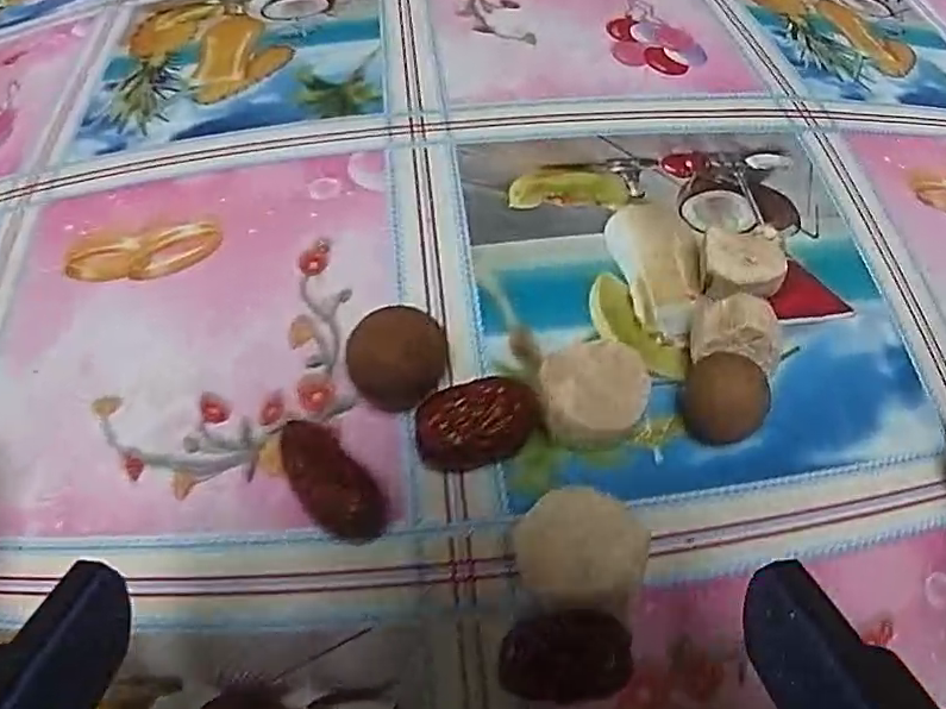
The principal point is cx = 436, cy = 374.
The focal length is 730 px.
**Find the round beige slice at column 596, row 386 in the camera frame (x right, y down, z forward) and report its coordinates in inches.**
[1.5, 0.2, 6.4]

